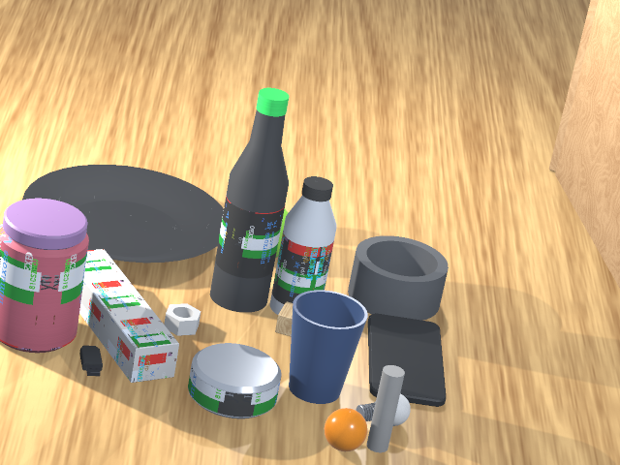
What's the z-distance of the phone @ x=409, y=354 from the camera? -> I'd say 1.99 m.
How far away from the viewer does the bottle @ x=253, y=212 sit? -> 1.97 m, roughly.
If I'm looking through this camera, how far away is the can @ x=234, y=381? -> About 1.83 m.
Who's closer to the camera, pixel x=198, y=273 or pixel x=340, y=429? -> Pixel x=340, y=429 is closer.
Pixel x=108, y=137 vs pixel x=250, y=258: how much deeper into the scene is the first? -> Roughly 0.34 m farther from the camera.
